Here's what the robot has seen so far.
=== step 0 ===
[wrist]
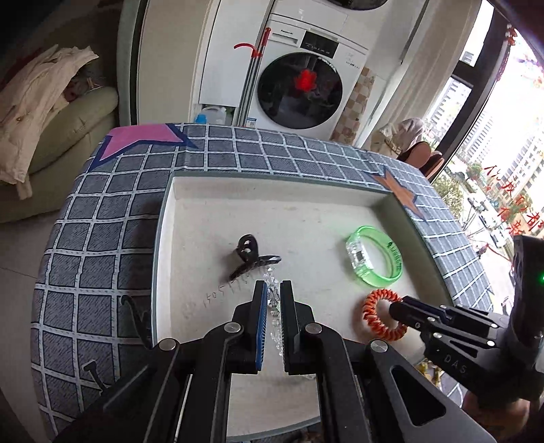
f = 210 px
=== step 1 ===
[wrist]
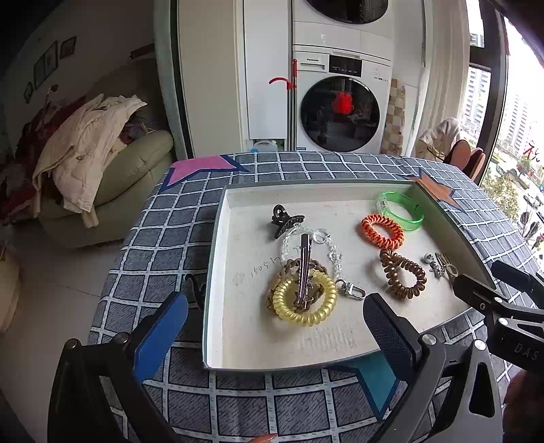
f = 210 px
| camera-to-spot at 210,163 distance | 391 mm |
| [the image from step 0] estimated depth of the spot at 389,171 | 450 mm |
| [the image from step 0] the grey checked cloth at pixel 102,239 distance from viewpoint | 176 mm |
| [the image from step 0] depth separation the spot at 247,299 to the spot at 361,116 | 1030 mm |
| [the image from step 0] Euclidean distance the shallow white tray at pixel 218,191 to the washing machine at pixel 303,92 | 1108 mm |
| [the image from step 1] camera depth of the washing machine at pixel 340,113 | 1054 mm |
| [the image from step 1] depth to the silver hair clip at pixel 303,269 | 176 mm |
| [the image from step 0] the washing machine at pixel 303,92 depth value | 1007 mm |
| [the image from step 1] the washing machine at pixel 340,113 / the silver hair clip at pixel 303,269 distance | 1205 mm |
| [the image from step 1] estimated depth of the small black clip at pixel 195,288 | 193 mm |
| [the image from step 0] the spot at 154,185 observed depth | 238 mm |
